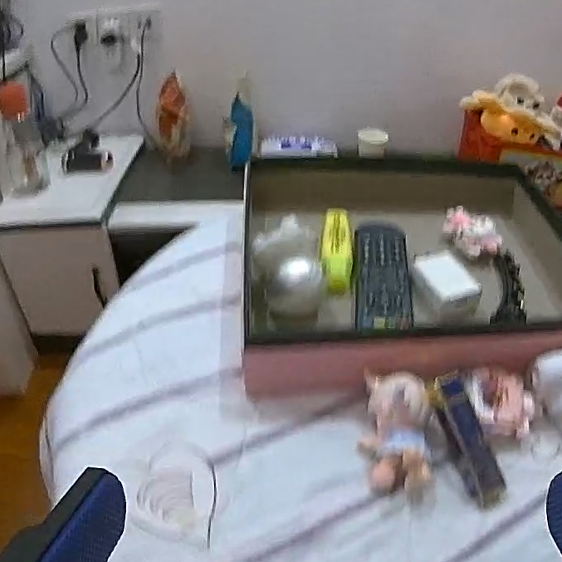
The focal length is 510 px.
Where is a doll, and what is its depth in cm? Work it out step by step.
Location: (401, 409)
Edge pixels: (394, 373), (394, 491)
Size in the image = 491 - 373 = 118 px
True size ≈ 7.4 cm
Depth = focal length · true size / size in the image = 510 · 7.4 / 118 = 32.0 cm
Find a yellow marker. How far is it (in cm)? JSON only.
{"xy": [336, 237], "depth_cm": 44.7}
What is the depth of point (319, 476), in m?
0.301
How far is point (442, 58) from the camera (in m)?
1.153
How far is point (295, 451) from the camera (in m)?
0.312
